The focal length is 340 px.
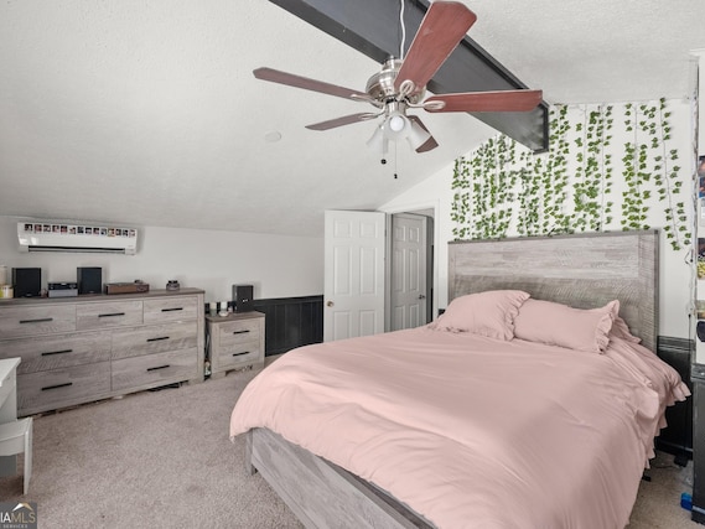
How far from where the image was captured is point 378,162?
3277 millimetres

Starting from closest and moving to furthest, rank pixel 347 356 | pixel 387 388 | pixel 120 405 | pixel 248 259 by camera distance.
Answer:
1. pixel 387 388
2. pixel 347 356
3. pixel 120 405
4. pixel 248 259

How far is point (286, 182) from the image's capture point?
10.7 feet

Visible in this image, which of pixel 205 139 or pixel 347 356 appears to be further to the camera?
pixel 205 139

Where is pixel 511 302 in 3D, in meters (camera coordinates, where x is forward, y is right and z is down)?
(2.64, 1.24, 0.30)

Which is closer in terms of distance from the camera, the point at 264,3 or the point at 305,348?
the point at 264,3

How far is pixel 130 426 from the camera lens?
2.61 metres

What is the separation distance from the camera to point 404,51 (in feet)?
5.23

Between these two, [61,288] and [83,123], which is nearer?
[83,123]

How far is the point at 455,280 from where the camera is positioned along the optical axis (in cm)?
352

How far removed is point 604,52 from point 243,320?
12.1 ft

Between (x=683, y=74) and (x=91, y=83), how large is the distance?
3394 millimetres

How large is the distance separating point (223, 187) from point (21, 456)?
239cm

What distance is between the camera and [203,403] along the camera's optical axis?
305 centimetres

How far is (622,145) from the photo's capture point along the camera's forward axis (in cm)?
258

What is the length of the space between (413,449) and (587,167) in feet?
8.99

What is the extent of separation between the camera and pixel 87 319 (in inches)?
116

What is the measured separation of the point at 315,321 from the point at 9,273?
3220 millimetres

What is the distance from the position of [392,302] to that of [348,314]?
0.66 meters

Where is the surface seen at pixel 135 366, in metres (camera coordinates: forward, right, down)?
(3.16, -2.02, 0.95)

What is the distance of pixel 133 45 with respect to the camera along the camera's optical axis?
5.53 feet

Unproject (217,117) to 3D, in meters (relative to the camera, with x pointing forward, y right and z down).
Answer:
(2.28, -0.91, -0.99)

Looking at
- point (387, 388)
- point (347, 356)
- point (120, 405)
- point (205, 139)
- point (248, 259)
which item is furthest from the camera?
point (248, 259)
